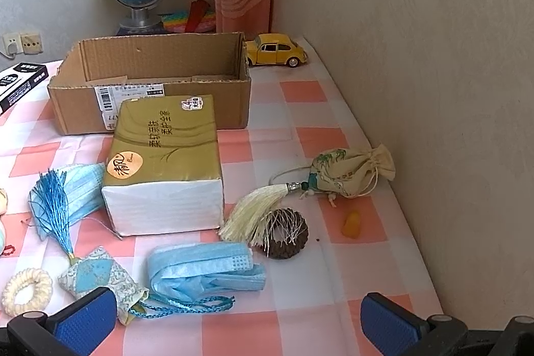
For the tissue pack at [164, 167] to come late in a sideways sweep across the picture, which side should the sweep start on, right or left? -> right
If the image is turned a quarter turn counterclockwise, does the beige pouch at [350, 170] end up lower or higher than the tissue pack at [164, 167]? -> higher
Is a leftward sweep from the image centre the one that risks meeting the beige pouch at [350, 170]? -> no
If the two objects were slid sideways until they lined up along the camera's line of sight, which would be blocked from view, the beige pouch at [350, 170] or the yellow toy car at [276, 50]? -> the yellow toy car
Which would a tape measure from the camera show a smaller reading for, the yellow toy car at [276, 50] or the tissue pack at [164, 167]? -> the tissue pack
